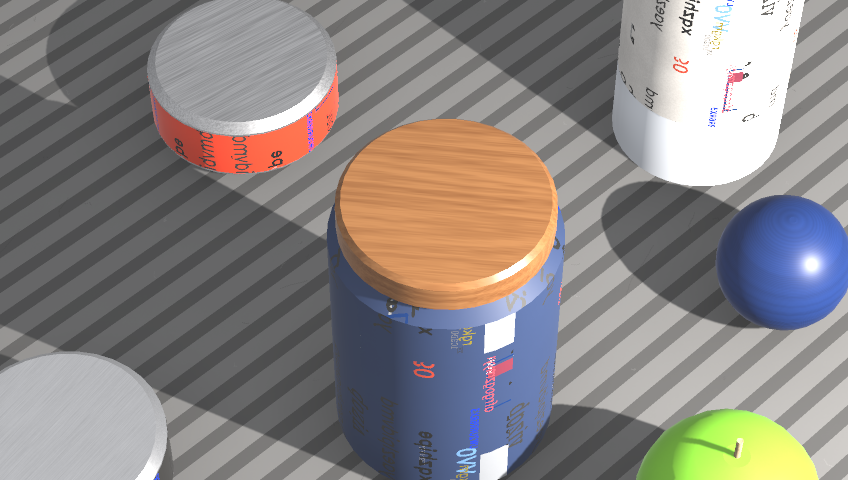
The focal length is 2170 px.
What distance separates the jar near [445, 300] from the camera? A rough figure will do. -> 30 inches
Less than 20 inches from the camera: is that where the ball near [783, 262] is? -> nope
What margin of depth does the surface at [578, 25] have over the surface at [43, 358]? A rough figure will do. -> 6 inches
